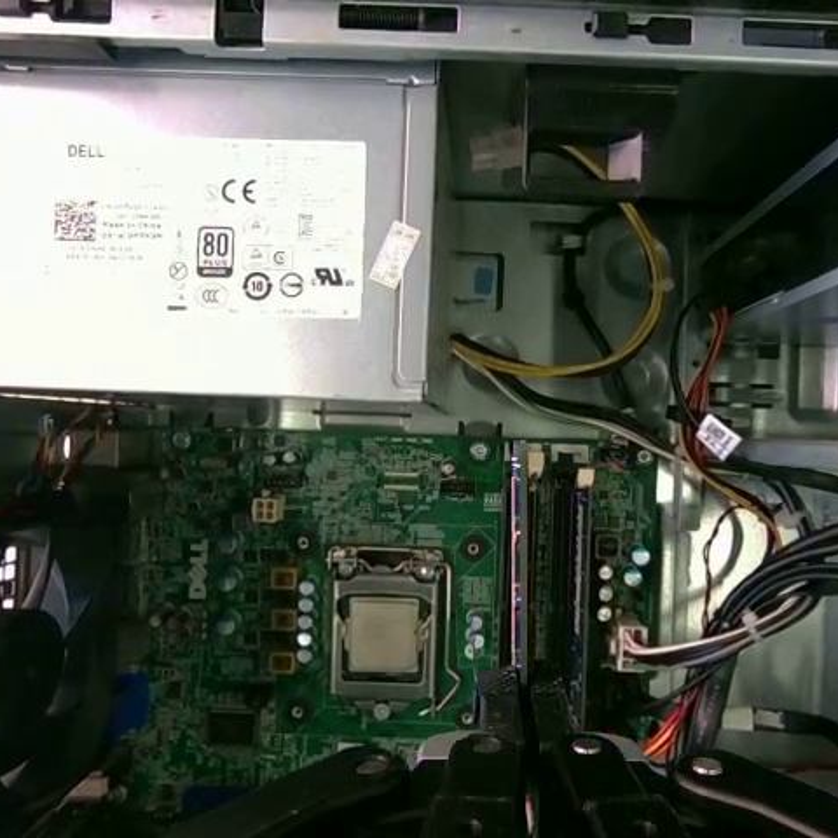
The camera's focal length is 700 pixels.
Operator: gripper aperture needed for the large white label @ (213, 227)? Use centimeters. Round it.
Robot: Best guess: 4 centimeters.
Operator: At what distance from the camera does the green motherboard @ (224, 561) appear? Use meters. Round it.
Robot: It's about 0.30 meters away.
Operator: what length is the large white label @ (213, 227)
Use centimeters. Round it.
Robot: 8 centimeters or so.
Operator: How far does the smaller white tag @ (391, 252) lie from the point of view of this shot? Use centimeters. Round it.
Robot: 16 centimeters.
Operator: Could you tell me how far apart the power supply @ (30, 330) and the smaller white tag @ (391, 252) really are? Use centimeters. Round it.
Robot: 9 centimeters
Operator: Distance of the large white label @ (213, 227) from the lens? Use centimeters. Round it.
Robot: 16 centimeters.
